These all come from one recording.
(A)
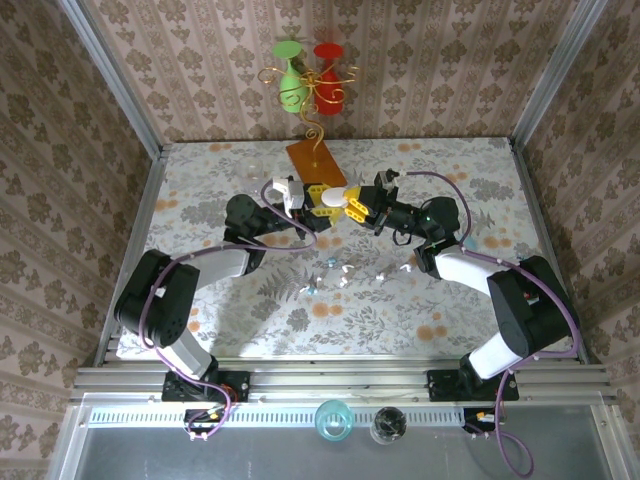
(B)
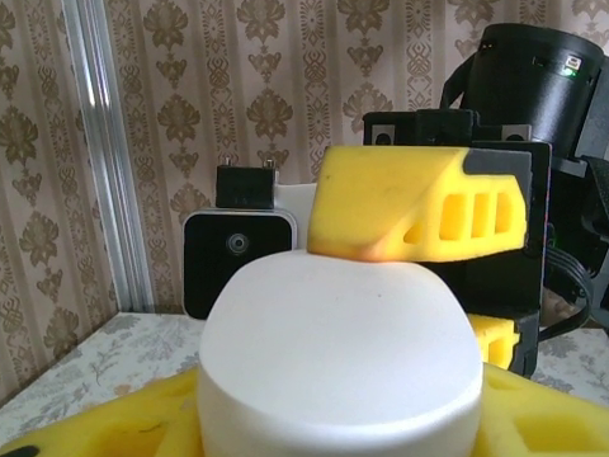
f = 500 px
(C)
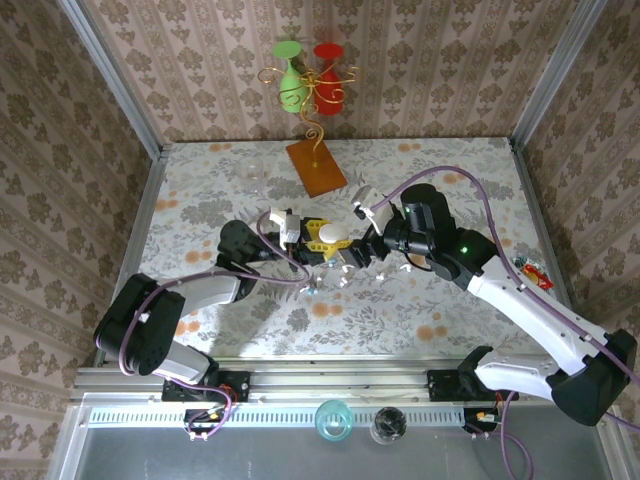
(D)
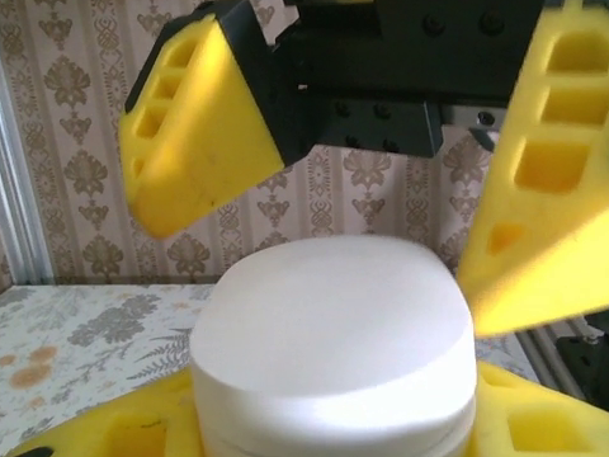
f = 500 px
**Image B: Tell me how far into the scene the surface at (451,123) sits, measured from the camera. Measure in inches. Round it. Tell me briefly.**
Approximately 6 inches.

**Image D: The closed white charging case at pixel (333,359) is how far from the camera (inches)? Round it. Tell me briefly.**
2 inches from the camera.

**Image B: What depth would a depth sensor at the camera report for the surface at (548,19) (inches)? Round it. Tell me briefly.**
The surface at (548,19) sits about 23 inches away.

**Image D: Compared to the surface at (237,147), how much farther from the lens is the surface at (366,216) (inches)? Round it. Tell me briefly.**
I'd say 22 inches.

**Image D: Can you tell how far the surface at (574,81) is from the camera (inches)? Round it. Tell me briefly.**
Approximately 3 inches.

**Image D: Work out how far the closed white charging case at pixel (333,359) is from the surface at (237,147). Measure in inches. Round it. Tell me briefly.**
I'd say 5 inches.

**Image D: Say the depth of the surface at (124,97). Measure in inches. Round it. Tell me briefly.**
It's roughly 28 inches from the lens.

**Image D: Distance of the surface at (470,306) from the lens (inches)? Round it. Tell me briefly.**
Roughly 3 inches from the viewpoint.

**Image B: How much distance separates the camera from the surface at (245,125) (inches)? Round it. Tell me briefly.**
Looks like 28 inches.

